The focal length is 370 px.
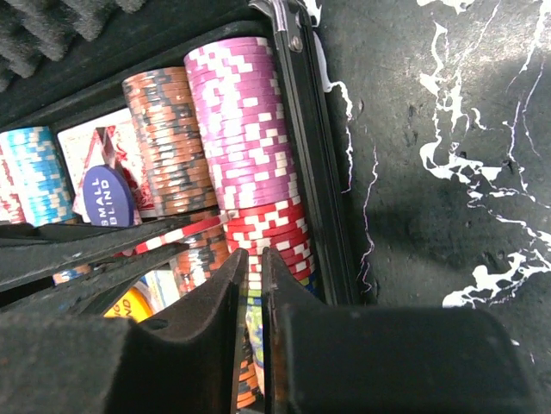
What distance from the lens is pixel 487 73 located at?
0.461ft

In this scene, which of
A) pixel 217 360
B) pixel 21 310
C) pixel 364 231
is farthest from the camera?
pixel 364 231

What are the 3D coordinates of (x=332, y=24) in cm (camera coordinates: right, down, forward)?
(2.5, -8.1, 16.6)

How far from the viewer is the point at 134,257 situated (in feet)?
0.477

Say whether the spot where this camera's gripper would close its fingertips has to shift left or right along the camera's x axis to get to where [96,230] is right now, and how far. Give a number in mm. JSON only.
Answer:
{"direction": "left", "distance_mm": 74}

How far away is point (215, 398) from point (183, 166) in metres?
0.114

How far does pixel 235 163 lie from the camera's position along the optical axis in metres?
0.154

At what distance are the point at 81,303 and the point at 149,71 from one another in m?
0.106

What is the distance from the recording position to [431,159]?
15.8 centimetres

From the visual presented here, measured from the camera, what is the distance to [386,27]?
15.4cm

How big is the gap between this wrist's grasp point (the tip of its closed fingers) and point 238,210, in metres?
0.021

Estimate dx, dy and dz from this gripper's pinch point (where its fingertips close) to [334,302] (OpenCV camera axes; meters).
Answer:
(0.035, 0.022, 0.013)

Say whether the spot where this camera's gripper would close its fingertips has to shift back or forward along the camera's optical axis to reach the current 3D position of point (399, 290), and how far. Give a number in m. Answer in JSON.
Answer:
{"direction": "forward", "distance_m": 0.032}

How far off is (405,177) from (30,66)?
0.217 m

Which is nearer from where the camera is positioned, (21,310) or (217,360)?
(217,360)

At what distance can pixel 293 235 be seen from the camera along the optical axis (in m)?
0.162

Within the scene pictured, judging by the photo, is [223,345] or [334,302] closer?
[223,345]

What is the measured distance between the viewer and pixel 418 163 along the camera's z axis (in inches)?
6.36

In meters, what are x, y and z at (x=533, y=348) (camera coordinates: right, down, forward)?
(0.022, 0.012, 0.032)

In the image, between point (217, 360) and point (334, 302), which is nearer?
point (217, 360)

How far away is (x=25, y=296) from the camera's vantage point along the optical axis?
0.441 feet

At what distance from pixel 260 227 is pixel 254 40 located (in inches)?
2.96

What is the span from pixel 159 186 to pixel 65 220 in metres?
0.129

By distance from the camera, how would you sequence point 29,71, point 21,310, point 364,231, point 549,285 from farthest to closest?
point 29,71
point 364,231
point 549,285
point 21,310

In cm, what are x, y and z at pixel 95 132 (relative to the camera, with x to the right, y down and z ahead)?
(-10.7, -4.5, 22.2)

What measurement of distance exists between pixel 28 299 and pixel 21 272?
10mm

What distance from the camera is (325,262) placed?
16.0 cm
